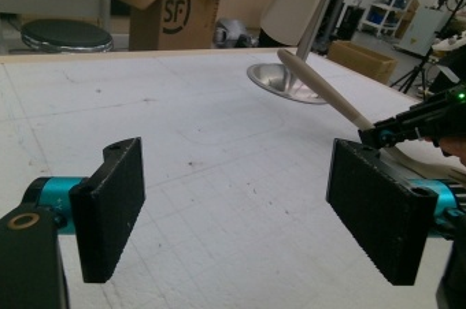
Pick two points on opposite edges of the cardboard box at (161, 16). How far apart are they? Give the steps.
Actual size ≈ 55.0 cm
Opposite edges: (130, 16), (215, 16)
Apparent size = 215 − 130 = 85 px
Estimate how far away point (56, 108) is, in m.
0.29
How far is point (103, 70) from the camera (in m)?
0.39
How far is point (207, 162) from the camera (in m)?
0.27
